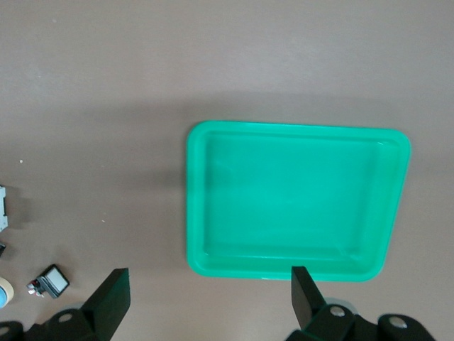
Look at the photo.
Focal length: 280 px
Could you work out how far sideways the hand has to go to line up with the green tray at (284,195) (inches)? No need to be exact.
The left/right gap between the gripper fingers and the green tray at (284,195) measures 4 in to the right.
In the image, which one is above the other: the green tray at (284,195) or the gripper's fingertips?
The green tray at (284,195) appears above the gripper's fingertips in the image.
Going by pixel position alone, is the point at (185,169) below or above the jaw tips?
In the frame, the point at (185,169) is above the jaw tips.
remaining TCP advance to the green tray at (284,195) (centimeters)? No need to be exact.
Along the tool axis, the green tray at (284,195) sits beyond the tool tip by 29 cm.
